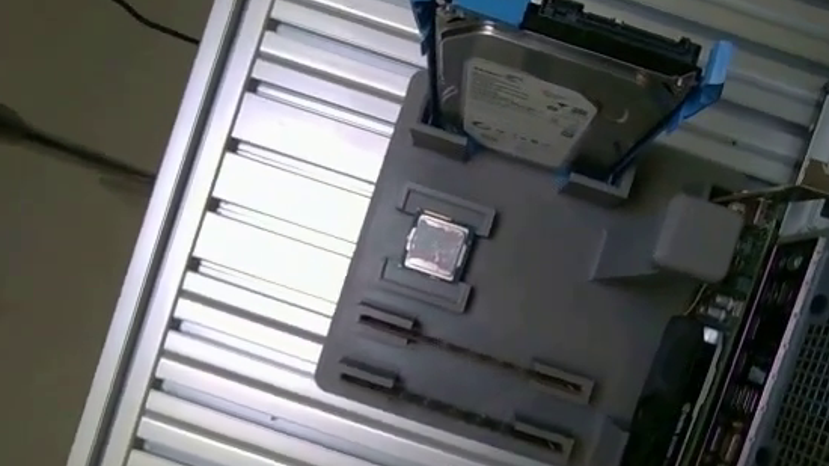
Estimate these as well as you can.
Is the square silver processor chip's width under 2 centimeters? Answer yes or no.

no

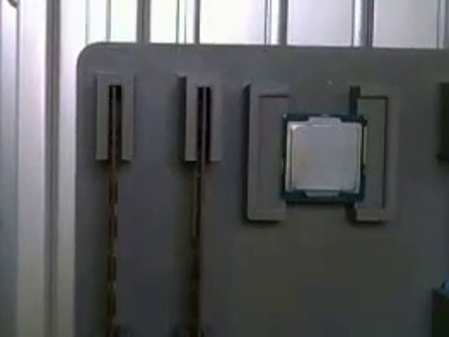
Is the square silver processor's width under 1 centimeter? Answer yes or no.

no

